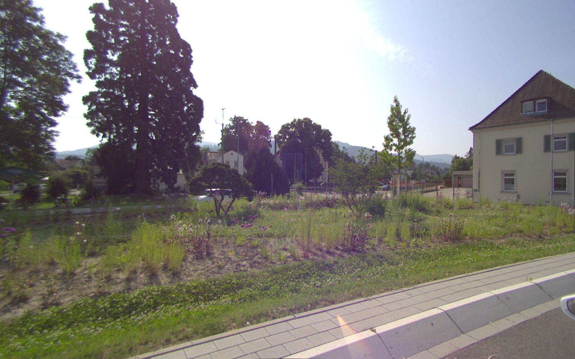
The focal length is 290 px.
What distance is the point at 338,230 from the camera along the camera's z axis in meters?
6.80

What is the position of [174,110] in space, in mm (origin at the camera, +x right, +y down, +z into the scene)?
(-13395, -7930, 34260)

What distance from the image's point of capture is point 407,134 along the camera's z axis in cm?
1645

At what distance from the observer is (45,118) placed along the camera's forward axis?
22.6 m

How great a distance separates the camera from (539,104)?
113 ft

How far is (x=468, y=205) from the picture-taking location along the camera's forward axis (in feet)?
54.7

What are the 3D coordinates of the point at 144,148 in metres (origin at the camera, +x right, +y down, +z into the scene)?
(-15.70, -3.41, 31.94)

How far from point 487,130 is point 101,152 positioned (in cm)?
4503

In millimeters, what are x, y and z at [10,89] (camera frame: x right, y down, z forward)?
(-22144, -7037, 23409)

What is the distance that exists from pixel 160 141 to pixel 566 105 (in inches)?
1708

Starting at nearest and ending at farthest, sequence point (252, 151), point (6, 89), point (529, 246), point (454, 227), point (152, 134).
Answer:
1. point (529, 246)
2. point (454, 227)
3. point (6, 89)
4. point (152, 134)
5. point (252, 151)

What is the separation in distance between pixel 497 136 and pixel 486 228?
31263 millimetres

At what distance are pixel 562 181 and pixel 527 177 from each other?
9.21 feet

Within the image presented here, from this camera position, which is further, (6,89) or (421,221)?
(6,89)

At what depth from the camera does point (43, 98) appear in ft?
76.7

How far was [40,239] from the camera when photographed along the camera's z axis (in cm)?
689

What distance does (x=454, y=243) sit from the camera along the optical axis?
6975 millimetres

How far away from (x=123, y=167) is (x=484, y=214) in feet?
119

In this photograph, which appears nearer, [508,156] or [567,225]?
[567,225]

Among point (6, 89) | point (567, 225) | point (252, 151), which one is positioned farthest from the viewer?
point (252, 151)

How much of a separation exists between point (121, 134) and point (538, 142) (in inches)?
1809

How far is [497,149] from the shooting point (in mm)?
33699

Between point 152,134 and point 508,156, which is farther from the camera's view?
point 152,134
